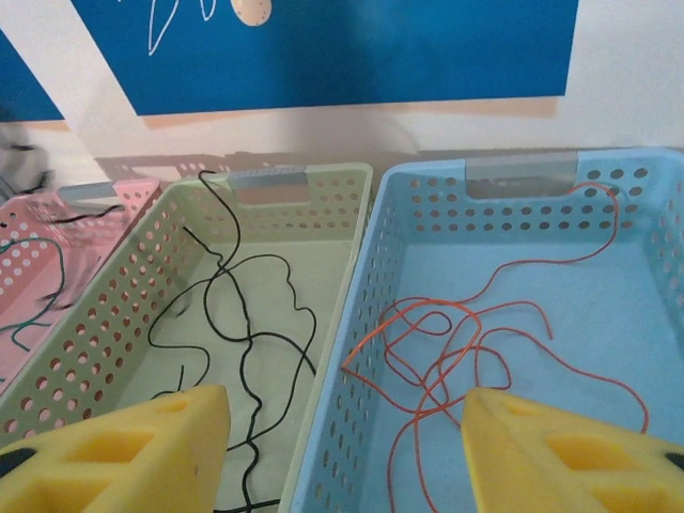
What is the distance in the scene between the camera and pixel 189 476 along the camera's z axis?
73mm

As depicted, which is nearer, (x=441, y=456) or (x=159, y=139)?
(x=441, y=456)

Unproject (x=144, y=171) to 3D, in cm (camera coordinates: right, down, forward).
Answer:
(-24.4, -10.6, 52.2)

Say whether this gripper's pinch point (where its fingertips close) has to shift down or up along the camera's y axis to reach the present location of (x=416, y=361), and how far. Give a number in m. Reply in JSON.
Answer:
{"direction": "down", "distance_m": 0.043}

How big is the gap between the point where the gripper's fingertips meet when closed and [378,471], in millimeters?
192

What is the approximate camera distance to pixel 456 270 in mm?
354

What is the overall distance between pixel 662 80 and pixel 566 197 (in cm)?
9.2

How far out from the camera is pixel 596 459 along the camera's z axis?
6.9 cm

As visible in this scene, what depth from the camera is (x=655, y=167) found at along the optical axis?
11.29 inches

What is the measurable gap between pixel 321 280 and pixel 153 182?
20.4 centimetres

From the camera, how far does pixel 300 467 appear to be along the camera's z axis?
190mm

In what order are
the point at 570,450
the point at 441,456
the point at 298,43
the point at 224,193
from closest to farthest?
the point at 570,450, the point at 441,456, the point at 298,43, the point at 224,193

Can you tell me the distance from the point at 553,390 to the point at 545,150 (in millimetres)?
177

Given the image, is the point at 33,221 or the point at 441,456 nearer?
the point at 441,456

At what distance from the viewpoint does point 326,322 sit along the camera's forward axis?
34.9 centimetres

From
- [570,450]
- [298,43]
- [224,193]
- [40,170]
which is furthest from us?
[40,170]

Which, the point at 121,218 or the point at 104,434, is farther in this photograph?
the point at 121,218

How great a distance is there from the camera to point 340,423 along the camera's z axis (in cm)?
22.4

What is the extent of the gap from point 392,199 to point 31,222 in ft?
1.43

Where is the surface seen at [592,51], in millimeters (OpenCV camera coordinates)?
(161, -130, 265)

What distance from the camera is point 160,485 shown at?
0.06m

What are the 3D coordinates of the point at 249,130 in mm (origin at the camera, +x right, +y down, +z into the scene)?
(-89, -124, 414)

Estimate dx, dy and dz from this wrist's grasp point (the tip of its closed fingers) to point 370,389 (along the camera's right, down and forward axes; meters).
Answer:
(0.018, 0.053, 0.179)

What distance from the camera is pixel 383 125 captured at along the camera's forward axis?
357mm

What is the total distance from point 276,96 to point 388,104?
0.340 ft

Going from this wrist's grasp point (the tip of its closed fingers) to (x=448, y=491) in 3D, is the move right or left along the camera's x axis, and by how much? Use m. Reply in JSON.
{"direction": "right", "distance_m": 0.061}

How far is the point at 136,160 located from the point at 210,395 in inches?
19.90
